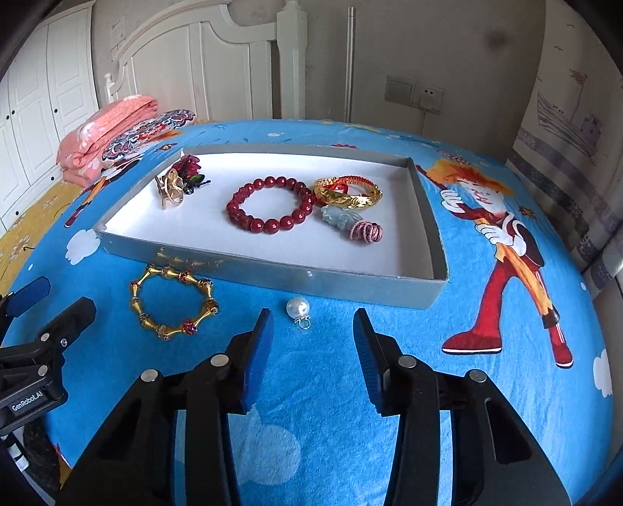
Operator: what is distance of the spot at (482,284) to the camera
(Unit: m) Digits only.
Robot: 0.158
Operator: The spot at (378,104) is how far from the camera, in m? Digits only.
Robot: 0.619
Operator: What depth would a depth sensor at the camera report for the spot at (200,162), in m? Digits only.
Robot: 0.265
